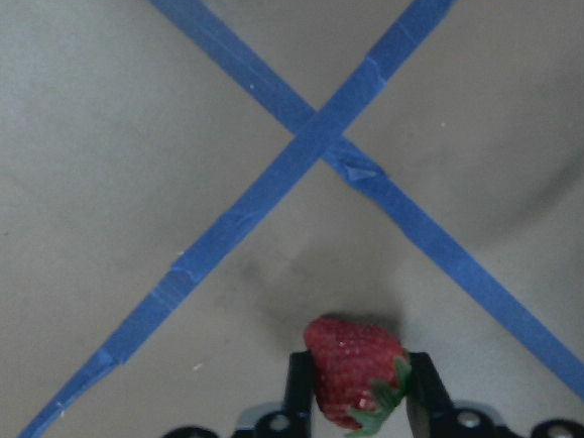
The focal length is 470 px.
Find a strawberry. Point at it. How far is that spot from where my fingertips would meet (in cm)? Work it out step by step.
Where the fingertips would meet: at (359, 382), depth ≈ 16.0 cm
Strawberry: at (361, 365), depth ≈ 13.6 cm
Forward = object depth - fingertip depth = 13.6 - 16.0 = -2.4 cm
Right of the fingertips ≈ -0.1 cm
Down from the fingertips ≈ -1.4 cm
Straight-line distance = √(forward² + right² + down²) = √((-2.4)² + (-0.1)² + (-1.4)²) = 2.8 cm
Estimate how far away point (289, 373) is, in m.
0.14
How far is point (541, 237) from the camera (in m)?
0.16
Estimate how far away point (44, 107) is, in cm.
13.8
